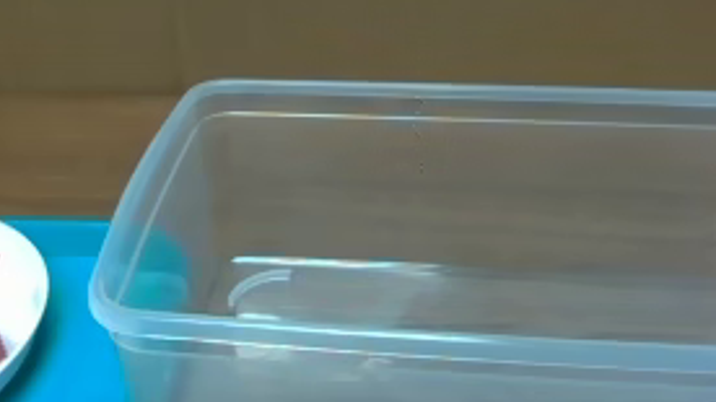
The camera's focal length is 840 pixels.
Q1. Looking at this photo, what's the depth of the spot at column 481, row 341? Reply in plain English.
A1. 24.7 cm, roughly.

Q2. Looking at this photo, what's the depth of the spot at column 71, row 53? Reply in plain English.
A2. 61.4 cm, roughly.

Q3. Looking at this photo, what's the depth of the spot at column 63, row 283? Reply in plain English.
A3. 41.2 cm, roughly.

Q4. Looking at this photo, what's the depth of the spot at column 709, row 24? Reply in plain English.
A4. 58.6 cm, roughly.

